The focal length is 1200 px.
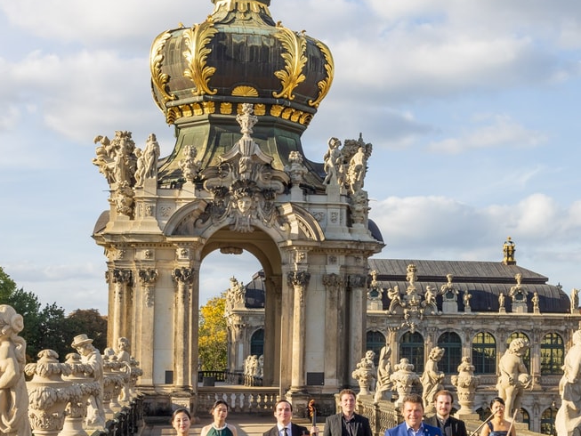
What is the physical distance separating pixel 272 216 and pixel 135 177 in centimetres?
396

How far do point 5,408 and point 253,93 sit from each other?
26.8 m

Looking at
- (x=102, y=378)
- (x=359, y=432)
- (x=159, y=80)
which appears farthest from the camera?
(x=159, y=80)

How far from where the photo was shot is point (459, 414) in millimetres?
21567

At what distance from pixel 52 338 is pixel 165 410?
1643 inches

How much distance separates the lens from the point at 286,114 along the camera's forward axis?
1423 inches

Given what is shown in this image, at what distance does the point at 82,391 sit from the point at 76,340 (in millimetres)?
4942

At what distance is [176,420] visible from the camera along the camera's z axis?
10.9 m

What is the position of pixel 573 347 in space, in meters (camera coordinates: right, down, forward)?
(3.50, 1.60, 14.70)

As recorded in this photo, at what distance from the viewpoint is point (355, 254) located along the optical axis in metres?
33.8

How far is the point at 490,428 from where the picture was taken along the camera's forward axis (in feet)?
39.0

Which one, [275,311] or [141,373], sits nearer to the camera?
[141,373]

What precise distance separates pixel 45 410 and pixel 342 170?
22743 mm

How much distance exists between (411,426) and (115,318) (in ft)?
78.5

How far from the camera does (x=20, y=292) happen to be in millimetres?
77541

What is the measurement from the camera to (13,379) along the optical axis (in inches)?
368

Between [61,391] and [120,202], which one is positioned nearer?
[61,391]

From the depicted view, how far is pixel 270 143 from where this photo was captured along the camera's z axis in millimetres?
35191

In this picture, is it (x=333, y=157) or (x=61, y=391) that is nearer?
(x=61, y=391)

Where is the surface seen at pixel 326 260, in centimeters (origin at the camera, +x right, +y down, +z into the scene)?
(99, 118, 3359)

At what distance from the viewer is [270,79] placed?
35.7m

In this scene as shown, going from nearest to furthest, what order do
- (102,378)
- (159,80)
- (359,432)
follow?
(359,432), (102,378), (159,80)

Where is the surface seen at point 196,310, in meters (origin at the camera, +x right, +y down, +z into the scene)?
(-2.60, 2.57, 33.45)
